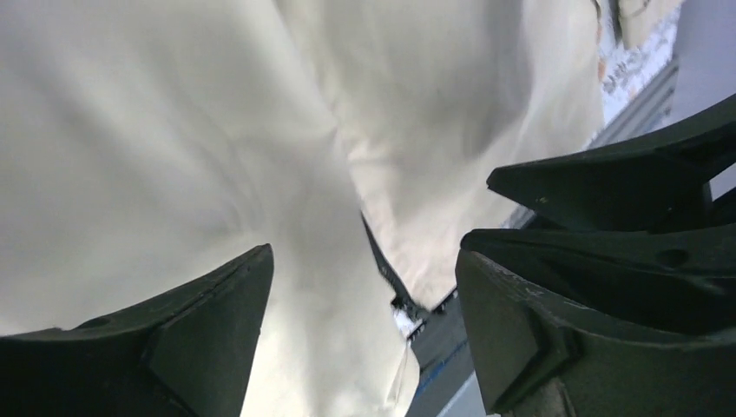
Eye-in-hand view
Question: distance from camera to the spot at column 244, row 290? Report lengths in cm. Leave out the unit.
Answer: 11.8

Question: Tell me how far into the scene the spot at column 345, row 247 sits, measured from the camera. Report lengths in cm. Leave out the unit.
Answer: 19.3

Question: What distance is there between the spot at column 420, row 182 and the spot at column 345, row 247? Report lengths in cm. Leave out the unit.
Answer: 5.6

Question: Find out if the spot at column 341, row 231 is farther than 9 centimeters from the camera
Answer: yes

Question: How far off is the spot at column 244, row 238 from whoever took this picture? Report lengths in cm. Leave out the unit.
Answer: 16.0

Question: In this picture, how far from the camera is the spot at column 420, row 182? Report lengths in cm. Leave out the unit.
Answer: 21.0

